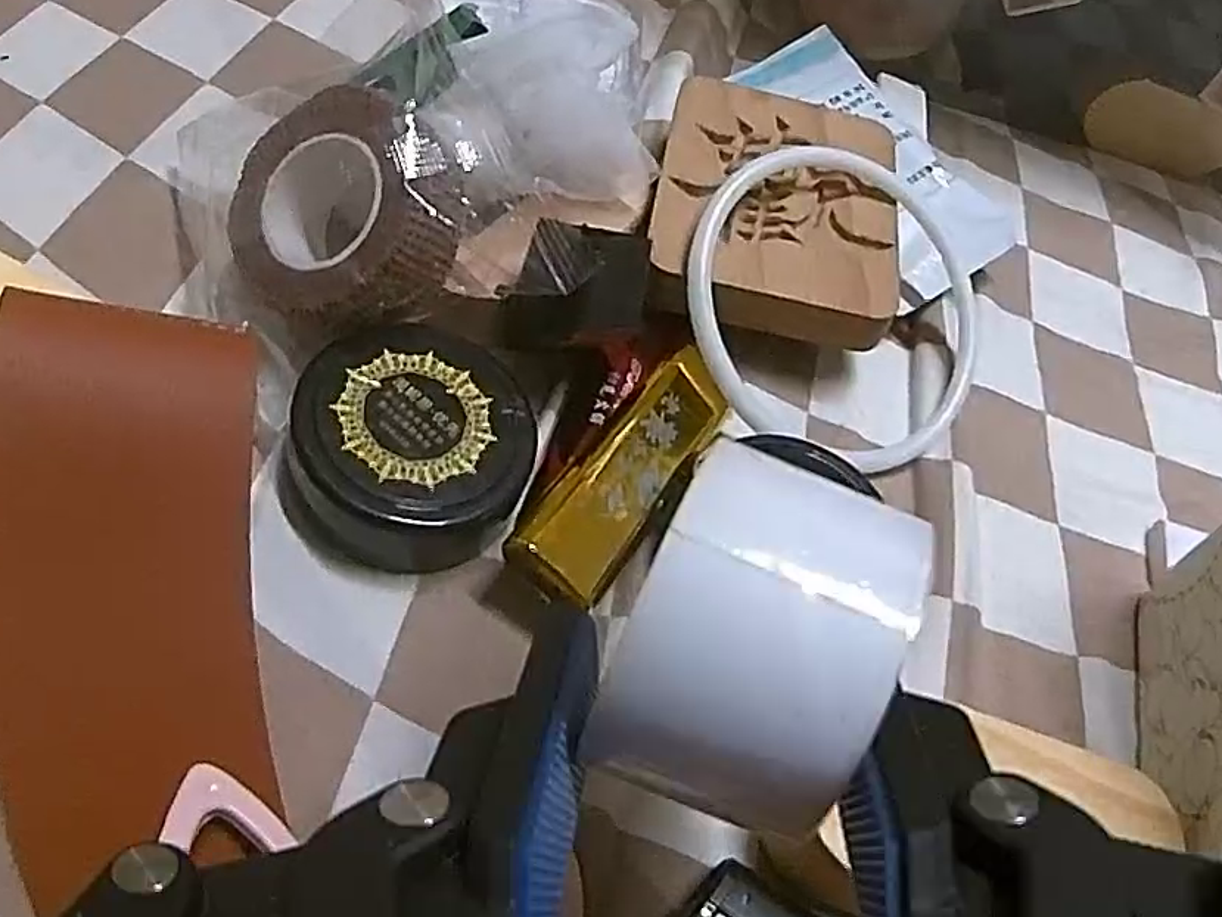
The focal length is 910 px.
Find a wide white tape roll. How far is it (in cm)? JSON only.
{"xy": [752, 670], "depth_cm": 8.9}
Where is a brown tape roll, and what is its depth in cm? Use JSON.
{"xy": [376, 258], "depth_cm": 16.8}
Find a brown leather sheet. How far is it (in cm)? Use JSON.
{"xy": [114, 417], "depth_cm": 11.3}
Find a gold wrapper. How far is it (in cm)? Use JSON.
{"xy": [580, 531], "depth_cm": 16.6}
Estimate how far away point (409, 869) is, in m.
0.07
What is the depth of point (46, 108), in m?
0.20
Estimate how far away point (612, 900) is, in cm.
14.0
